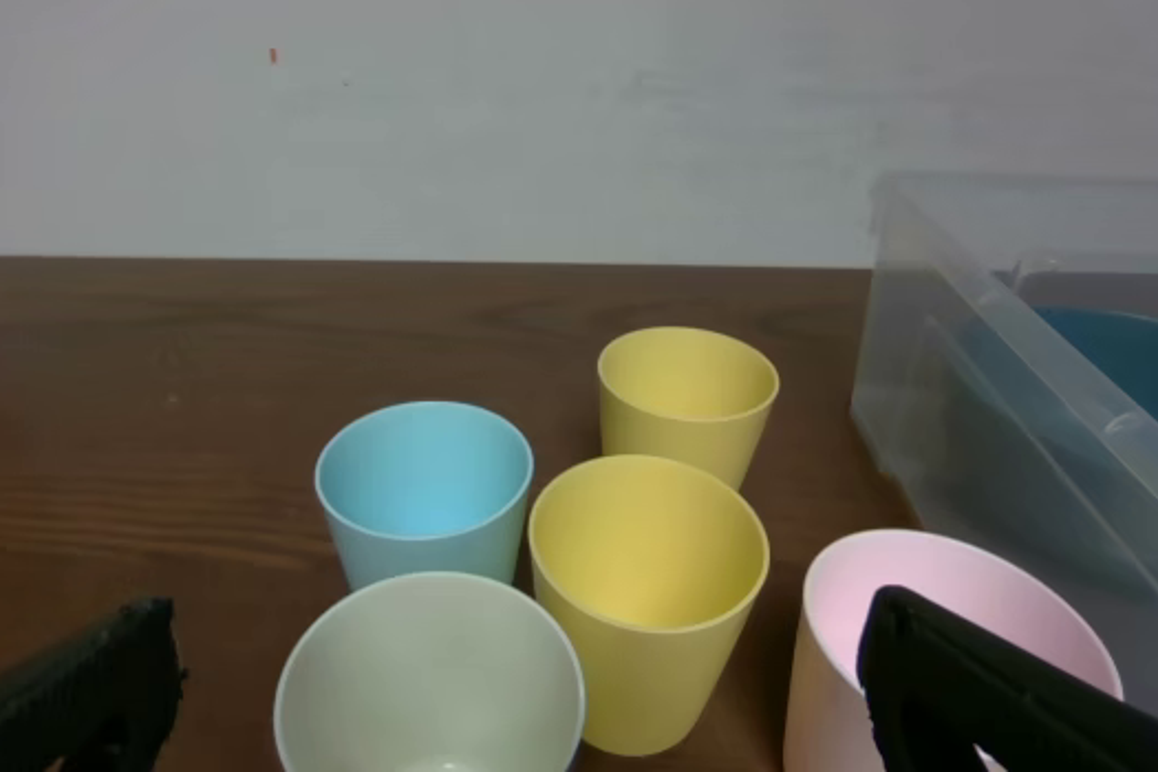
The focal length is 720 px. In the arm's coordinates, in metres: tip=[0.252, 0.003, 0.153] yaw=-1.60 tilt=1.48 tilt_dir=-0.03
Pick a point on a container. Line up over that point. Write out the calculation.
Container: at (1042, 470)
Going straight down, the gripper lands: below the image
Error right in the image ≈ 0.168 m
Error up in the image ≈ 0.109 m
Image right, in the arm's axes = (cos(yaw), sin(yaw)) = (cos(-1.60), sin(-1.60)) = (-0.029, -1.000)
Image up, in the arm's axes = (-sin(yaw), cos(yaw)) = (1.000, -0.029)
Move = error right × image right + error up × image up = 0.168 × (-0.029, -1.000) + 0.109 × (1.000, -0.029) = (0.104, -0.171) m
Target = tip + move = (0.252, 0.003) + (0.104, -0.171) = (0.356, -0.168) m
Distance to move = √(0.104² + (-0.171)²) = 0.200 m
Lined up to begin with (within 0.02 m)? 0.200 ≥ 0.02, so no
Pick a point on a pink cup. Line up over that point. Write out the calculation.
Pink cup: at (965, 576)
Going straight down, the gripper lands: below the image
Error right in the image ≈ 0.145 m
Error up in the image ≈ 0.092 m
Image right, in the arm's axes = (cos(yaw), sin(yaw)) = (cos(-1.60), sin(-1.60)) = (-0.029, -1.000)
Image up, in the arm's axes = (-sin(yaw), cos(yaw)) = (1.000, -0.029)
Move = error right × image right + error up × image up = 0.145 × (-0.029, -1.000) + 0.092 × (1.000, -0.029) = (0.088, -0.148) m
Target = tip + move = (0.252, 0.003) + (0.088, -0.148) = (0.340, -0.145) m
Distance to move = √(0.088² + (-0.148)²) = 0.172 m
Lined up to begin with (within 0.02 m)? 0.172 ≥ 0.02, so no
